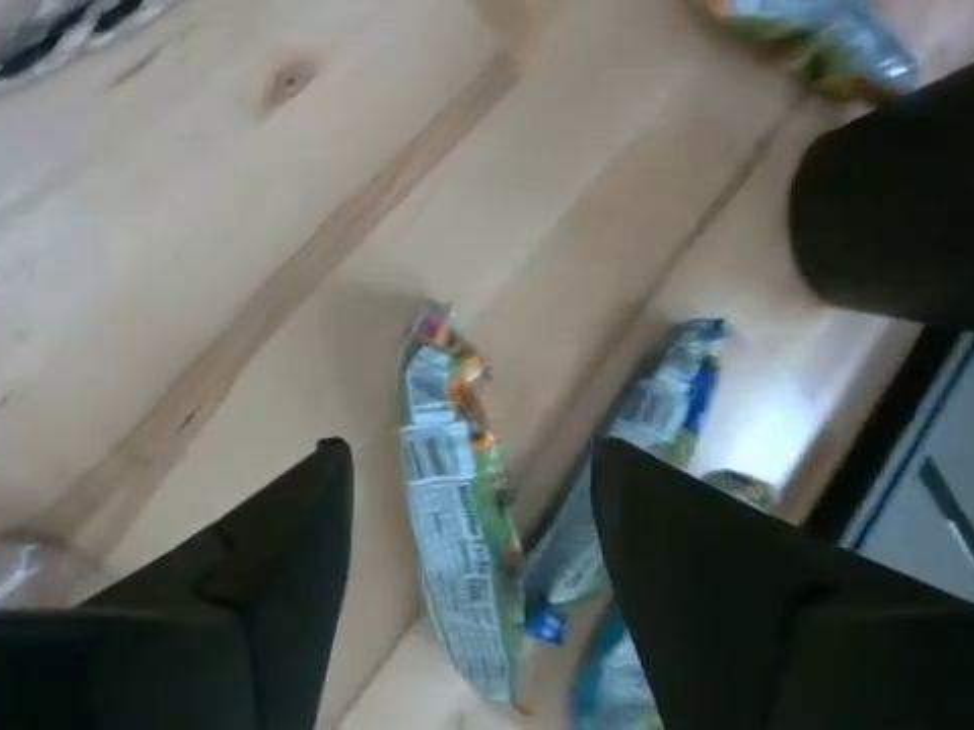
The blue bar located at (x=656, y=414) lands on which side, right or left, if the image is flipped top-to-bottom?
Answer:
right
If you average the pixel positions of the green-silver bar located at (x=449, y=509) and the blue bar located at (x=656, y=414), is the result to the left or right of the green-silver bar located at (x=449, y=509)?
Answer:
right
